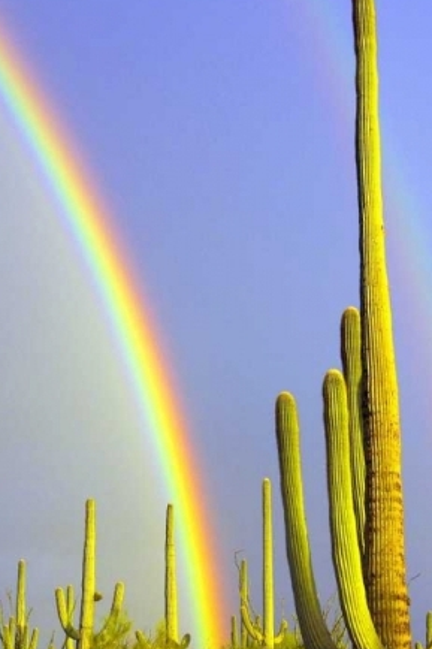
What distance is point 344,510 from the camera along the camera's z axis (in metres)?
10.5

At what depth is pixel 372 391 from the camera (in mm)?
10777

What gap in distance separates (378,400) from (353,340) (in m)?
1.01

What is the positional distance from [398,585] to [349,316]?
2.78m

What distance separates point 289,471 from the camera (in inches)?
447

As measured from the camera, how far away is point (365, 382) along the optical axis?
10846 mm

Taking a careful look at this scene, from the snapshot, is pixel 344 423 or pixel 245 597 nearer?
pixel 344 423

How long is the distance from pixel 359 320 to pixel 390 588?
2729 mm

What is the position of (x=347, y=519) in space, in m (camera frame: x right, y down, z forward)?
(1.19, 1.77, 10.49)

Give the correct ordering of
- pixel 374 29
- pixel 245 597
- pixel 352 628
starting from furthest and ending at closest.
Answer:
pixel 245 597, pixel 374 29, pixel 352 628

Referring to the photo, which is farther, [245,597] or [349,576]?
[245,597]

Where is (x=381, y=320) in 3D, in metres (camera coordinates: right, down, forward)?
(1.56, -0.03, 10.98)

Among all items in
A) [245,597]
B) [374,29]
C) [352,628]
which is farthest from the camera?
[245,597]

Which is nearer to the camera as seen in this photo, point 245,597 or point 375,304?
point 375,304

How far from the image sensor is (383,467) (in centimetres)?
1057

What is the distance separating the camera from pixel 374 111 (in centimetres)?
1196

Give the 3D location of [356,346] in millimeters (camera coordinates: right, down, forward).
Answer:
(1397, 216, 11595)

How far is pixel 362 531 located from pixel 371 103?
4.31 meters

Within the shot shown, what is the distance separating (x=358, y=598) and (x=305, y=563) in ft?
3.18

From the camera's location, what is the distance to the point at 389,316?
11080 mm

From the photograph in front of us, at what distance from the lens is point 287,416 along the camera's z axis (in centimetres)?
1153

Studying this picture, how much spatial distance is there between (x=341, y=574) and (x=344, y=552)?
248 millimetres

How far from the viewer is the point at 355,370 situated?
1150 centimetres
